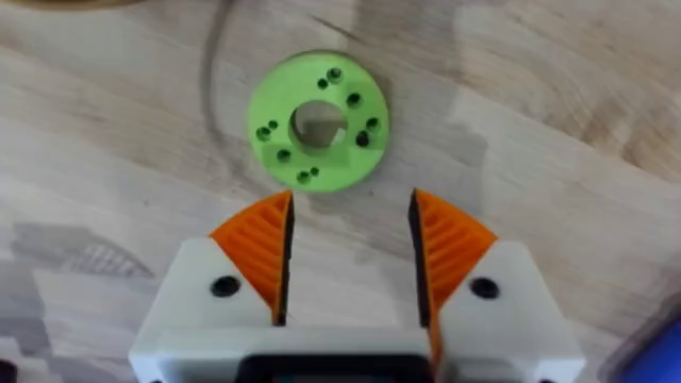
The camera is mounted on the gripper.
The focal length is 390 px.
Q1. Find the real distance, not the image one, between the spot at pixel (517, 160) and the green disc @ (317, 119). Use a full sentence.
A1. Measured in 3D, the distance from the spot at pixel (517, 160) to the green disc @ (317, 119) is 144 mm.

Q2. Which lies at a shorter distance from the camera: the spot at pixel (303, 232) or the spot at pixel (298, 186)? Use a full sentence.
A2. Of the spot at pixel (303, 232) and the spot at pixel (298, 186), the one in front from the camera's view is the spot at pixel (298, 186).

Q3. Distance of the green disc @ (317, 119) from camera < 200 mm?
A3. Nope

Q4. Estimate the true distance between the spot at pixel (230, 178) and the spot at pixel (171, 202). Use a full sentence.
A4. Measured in 3D, the distance from the spot at pixel (230, 178) to the spot at pixel (171, 202) is 49 mm.

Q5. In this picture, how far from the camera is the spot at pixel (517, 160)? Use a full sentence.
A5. The spot at pixel (517, 160) is at a depth of 276 mm.

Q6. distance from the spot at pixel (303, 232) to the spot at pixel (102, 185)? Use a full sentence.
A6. Taking depth into account, the spot at pixel (303, 232) and the spot at pixel (102, 185) are 148 mm apart.

